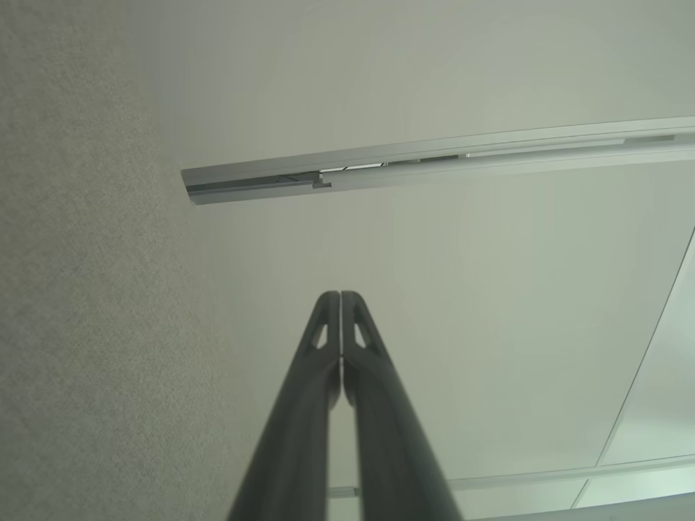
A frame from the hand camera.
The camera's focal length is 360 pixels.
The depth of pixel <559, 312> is 31.7in.
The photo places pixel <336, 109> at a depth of 23.6in.
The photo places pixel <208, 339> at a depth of 14.2in.
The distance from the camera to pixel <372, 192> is 26.6in.
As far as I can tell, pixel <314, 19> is 21.1in from the camera.
